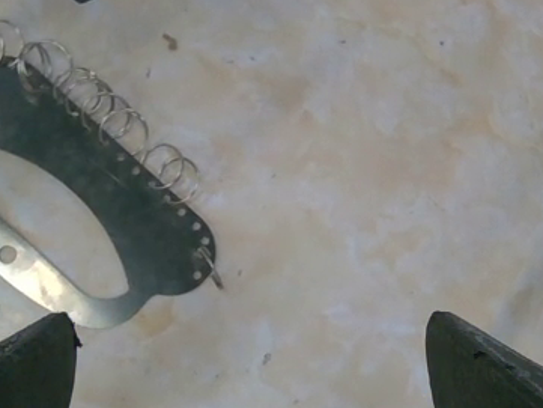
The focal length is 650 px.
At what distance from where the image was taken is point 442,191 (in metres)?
0.367

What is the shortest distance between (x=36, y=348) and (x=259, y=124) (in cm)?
24.2

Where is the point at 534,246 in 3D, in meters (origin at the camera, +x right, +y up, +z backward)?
(0.152, -0.024, -0.374)

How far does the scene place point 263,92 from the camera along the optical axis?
0.354m

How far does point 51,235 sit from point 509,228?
24.9 cm

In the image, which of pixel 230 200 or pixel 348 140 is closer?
pixel 230 200

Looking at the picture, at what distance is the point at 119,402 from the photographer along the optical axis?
29.6 centimetres

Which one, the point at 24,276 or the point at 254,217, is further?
the point at 254,217

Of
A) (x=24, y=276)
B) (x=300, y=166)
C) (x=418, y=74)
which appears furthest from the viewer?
(x=418, y=74)

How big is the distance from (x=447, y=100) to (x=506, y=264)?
0.100m

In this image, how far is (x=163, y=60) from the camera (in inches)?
13.50

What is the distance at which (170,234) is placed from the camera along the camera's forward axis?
321mm

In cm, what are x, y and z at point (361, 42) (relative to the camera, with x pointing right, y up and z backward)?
(5.1, 9.1, -37.7)

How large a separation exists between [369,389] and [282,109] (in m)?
0.154

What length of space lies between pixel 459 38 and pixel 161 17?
177 mm

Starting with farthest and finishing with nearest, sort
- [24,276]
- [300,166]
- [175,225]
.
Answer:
1. [300,166]
2. [175,225]
3. [24,276]

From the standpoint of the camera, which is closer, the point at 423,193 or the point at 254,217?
the point at 254,217

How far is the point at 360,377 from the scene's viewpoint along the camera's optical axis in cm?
32.8

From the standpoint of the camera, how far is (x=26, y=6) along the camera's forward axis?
33.1cm

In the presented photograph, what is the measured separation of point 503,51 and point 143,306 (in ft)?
0.865

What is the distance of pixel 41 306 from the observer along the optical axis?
298 millimetres

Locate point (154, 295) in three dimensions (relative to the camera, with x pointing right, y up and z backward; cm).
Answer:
(-5.7, -4.4, -31.2)

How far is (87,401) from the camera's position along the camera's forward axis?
0.960ft
